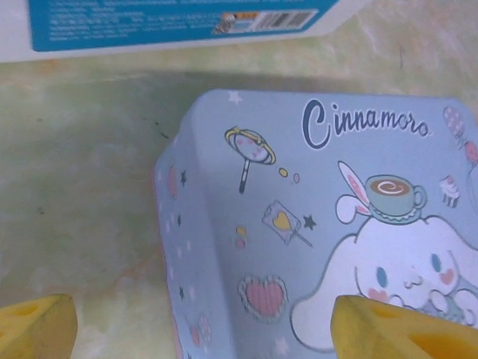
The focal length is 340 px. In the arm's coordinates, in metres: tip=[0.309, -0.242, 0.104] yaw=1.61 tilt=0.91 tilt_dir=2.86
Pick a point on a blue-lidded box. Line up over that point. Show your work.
Blue-lidded box: pixel (299, 200)
Going straight down, the gripper lands at: (136, 294)
Gap right in the image ~ 0.045 m
Gap up in the image ~ 0.035 m
Image right, in the arm's axes = (cos(yaw), sin(yaw)) = (cos(1.61), sin(1.61)) = (-0.039, 0.999)
Image up, in the arm's axes = (-sin(yaw), cos(yaw)) = (-0.999, -0.039)
Move = gap right * image right + gap up * image up = 0.045 * (-0.039, 0.999) + 0.035 * (-0.999, -0.039) = (-0.037, 0.044) m
Goal = tip + move = (0.309, -0.242) + (-0.037, 0.044) = (0.272, -0.198) m
Distance to move = sqrt((-0.037)**2 + 0.044**2) = 0.057 m
Lined up before moving (within 0.02 m)? 0.057 >= 0.02, so no
